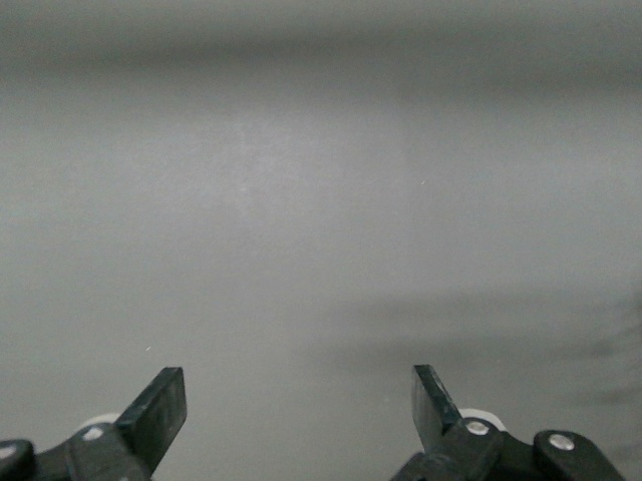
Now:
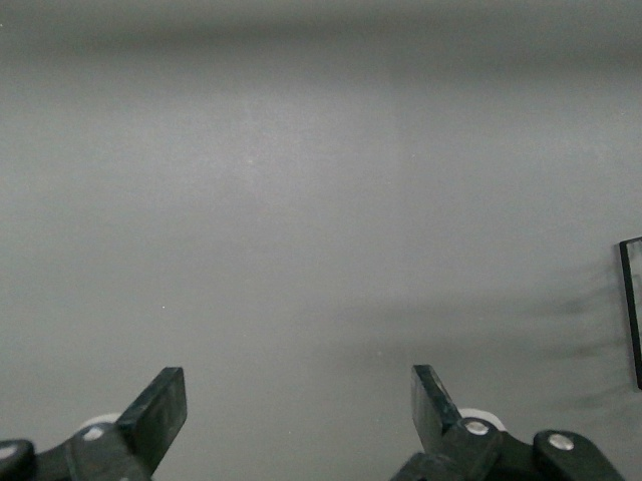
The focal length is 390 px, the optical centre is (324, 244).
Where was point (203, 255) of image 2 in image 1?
[191, 291]
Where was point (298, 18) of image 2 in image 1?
[295, 34]
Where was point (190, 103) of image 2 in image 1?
[177, 126]
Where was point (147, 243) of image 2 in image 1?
[131, 277]
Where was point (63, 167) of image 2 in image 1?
[38, 195]
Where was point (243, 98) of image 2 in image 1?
[235, 120]
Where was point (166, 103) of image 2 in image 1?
[151, 126]
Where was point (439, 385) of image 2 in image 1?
on the gripper
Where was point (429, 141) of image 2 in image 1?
[439, 167]
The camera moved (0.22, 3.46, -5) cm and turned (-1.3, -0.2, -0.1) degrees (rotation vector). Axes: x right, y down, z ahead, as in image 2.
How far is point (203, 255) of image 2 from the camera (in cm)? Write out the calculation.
In image 1: (191, 291)
Lens distortion: small
Corrected for the turn = (191, 291) rotated by (1.3, 0.2, 0.1) degrees = (193, 282)
Disparity in y = 282 - 255 = 27 px
Pixels from centre = 282 - 244 = 38 px
Depth = (focal length * move down - pixels from centre * move ahead) / disparity = (390 * 3.46 - 38 * (-5)) / 27 = (1349.4 - (-190)) / 27 = 1539.4 / 27 = 57.0 cm
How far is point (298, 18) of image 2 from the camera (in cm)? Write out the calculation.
In image 1: (295, 34)
Lens distortion: small
Corrected for the turn = (295, 34) rotated by (1.3, 0.2, 0.1) degrees = (296, 22)
Disparity in y = 22 - 18 = 4 px, too small to triangulate
Estimated depth: about 54.3 cm
